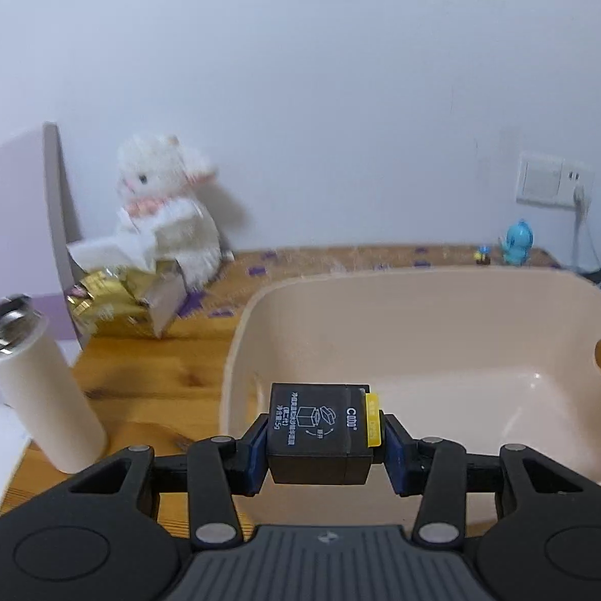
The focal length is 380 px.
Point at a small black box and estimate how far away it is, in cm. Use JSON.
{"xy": [320, 432], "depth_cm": 12.8}
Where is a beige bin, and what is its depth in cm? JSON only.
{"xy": [480, 316], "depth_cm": 31.4}
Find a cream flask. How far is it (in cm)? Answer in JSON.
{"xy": [35, 386], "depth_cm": 21.1}
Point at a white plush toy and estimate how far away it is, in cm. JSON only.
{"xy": [164, 214], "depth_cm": 44.3}
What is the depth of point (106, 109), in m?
0.447
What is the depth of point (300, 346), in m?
0.313
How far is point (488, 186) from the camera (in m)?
0.569
